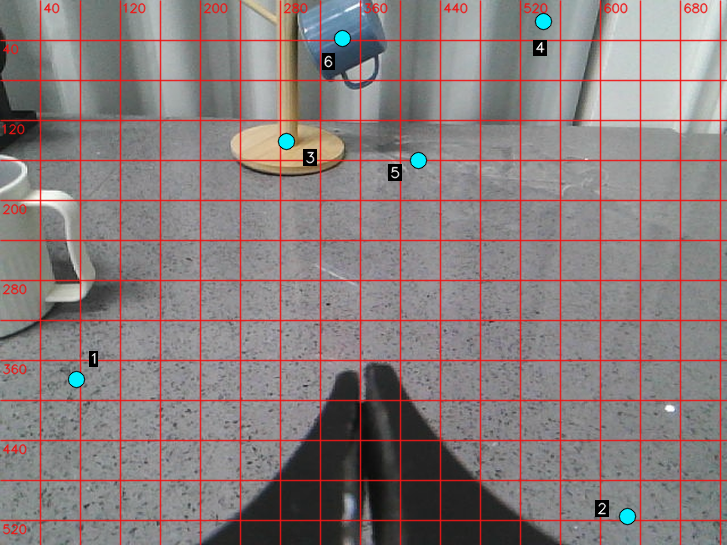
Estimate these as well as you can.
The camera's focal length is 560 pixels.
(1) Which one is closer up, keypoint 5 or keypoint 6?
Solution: Keypoint 6.
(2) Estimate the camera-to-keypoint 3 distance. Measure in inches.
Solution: ~24.3 inches.
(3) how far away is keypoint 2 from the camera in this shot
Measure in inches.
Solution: ~10.3 inches.
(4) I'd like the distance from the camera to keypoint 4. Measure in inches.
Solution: ~27.6 inches.
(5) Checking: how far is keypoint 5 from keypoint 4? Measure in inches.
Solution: ~10.0 inches.
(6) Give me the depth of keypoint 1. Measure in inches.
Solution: ~12.8 inches.
